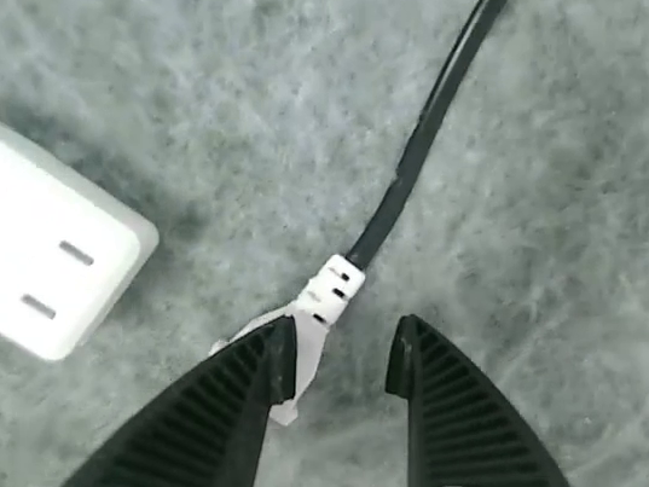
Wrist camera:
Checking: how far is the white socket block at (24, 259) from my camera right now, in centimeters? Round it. Approximately 10 centimeters.
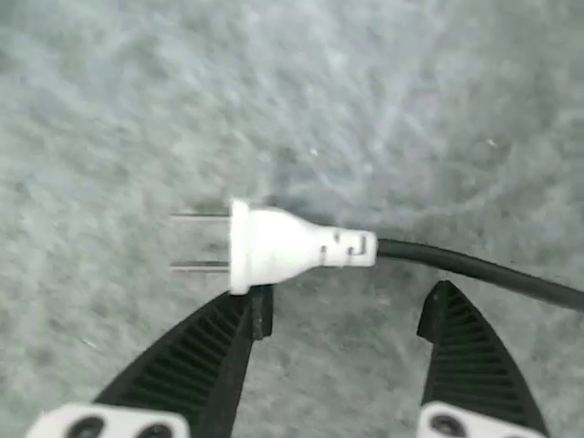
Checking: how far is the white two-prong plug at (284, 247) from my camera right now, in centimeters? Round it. Approximately 10 centimeters.
